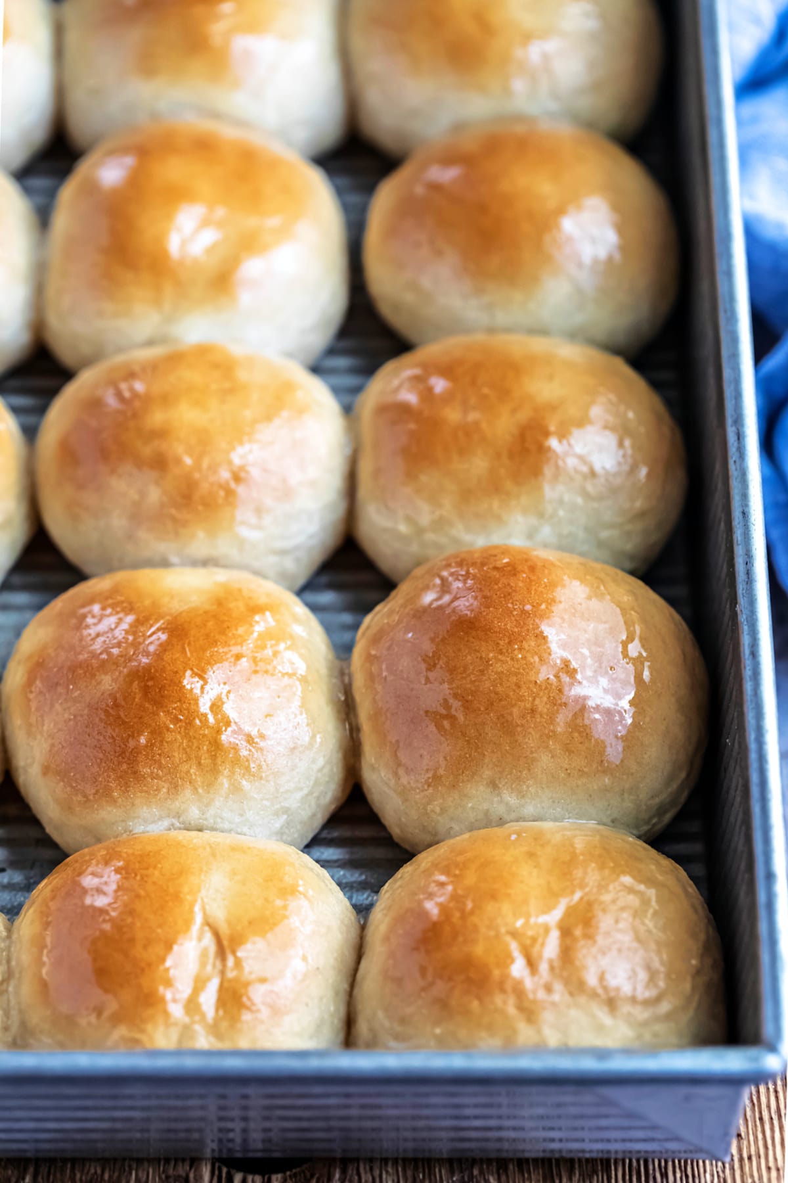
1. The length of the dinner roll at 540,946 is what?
68mm
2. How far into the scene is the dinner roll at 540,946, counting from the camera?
370mm
